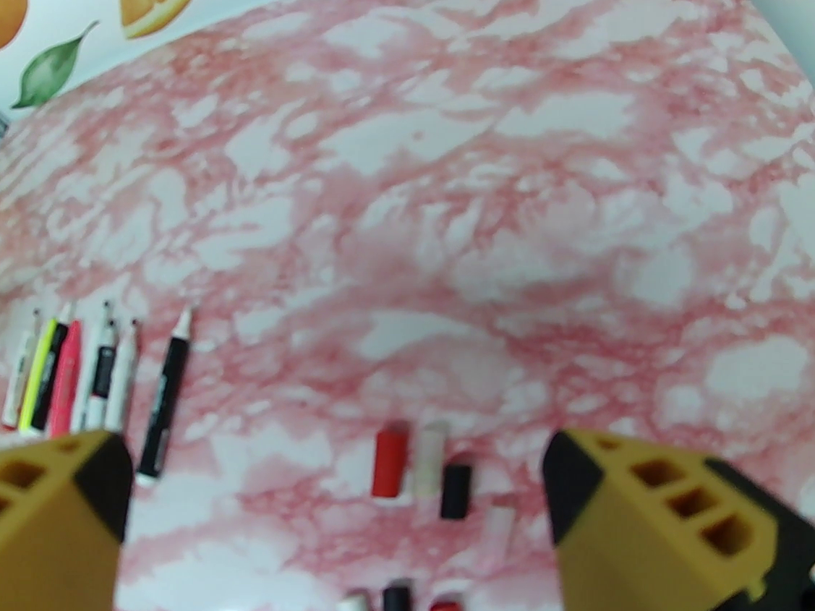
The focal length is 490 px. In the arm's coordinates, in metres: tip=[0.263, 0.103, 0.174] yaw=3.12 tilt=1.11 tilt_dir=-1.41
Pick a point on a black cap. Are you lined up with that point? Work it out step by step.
Black cap: at (458, 476)
Where the gripper would land if it went straight down: (452, 494)
Error right in the picture ≈ 0.004 m
Error up in the picture ≈ 0.009 m
Picture right, in the arm's axes = (cos(yaw), sin(yaw)) = (cos(3.12), sin(3.12)) = (-1.000, 0.022)
Picture up, in the arm's axes = (-sin(yaw), cos(yaw)) = (-0.022, -1.000)
Move = error right · picture right + error up · picture up = 0.004 · (-1.000, 0.022) + 0.009 · (-0.022, -1.000) = (-0.004, -0.009) m
Target = tip + move = (0.263, 0.103) + (-0.004, -0.009) = (0.259, 0.094) m
Distance to move = √((-0.004)² + (-0.009)²) = 0.010 m
Lined up (within 0.02 m)? 0.010 < 0.02, so yes
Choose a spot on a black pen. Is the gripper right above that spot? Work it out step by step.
Black pen: at (172, 374)
Where the gripper would land if it went straight down: (452, 494)
Error right in the picture ≈ -0.186 m
Error up in the picture ≈ 0.085 m
Picture right, in the arm's axes = (cos(yaw), sin(yaw)) = (cos(3.12), sin(3.12)) = (-1.000, 0.022)
Picture up, in the arm's axes = (-sin(yaw), cos(yaw)) = (-0.022, -1.000)
Move = error right · picture right + error up · picture up = -0.186 · (-1.000, 0.022) + 0.085 · (-0.022, -1.000) = (0.184, -0.089) m
Target = tip + move = (0.263, 0.103) + (0.184, -0.089) = (0.447, 0.014) m
Distance to move = √(0.184² + (-0.089)²) = 0.204 m
Lined up (within 0.02 m)? 0.204 ≥ 0.02, so no
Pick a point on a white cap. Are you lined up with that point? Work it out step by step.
White cap: at (352, 607)
Where the gripper would land if it went straight down: (452, 494)
Error right in the picture ≈ -0.057 m
Error up in the picture ≈ -0.066 m
Picture right, in the arm's axes = (cos(yaw), sin(yaw)) = (cos(3.12), sin(3.12)) = (-1.000, 0.022)
Picture up, in the arm's axes = (-sin(yaw), cos(yaw)) = (-0.022, -1.000)
Move = error right · picture right + error up · picture up = -0.057 · (-1.000, 0.022) + (-0.066) · (-0.022, -1.000) = (0.058, 0.065) m
Target = tip + move = (0.263, 0.103) + (0.058, 0.065) = (0.321, 0.168) m
Distance to move = √(0.058² + 0.065²) = 0.087 m
Lined up (within 0.02 m)? 0.087 ≥ 0.02, so no
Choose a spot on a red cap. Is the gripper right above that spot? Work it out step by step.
Red cap: at (390, 443)
Where the gripper would land if it went straight down: (452, 494)
Error right in the picture ≈ -0.031 m
Error up in the picture ≈ 0.031 m
Picture right, in the arm's axes = (cos(yaw), sin(yaw)) = (cos(3.12), sin(3.12)) = (-1.000, 0.022)
Picture up, in the arm's axes = (-sin(yaw), cos(yaw)) = (-0.022, -1.000)
Move = error right · picture right + error up · picture up = -0.031 · (-1.000, 0.022) + 0.031 · (-0.022, -1.000) = (0.030, -0.032) m
Target = tip + move = (0.263, 0.103) + (0.030, -0.032) = (0.293, 0.071) m
Distance to move = √(0.030² + (-0.032)²) = 0.044 m
Lined up (within 0.02 m)? 0.044 ≥ 0.02, so no
